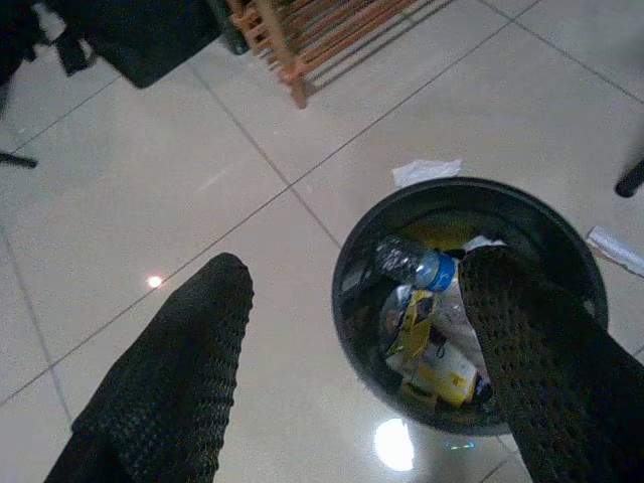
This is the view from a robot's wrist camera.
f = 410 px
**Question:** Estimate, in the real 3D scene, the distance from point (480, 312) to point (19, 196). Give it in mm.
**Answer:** 1105 millimeters

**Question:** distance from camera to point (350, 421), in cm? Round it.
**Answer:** 64 centimeters

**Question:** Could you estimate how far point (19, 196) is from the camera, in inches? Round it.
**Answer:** 36 inches

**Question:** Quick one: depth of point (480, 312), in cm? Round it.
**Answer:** 9 centimeters

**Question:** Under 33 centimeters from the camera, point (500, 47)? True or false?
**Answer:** false

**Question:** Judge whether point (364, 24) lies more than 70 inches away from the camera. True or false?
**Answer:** false

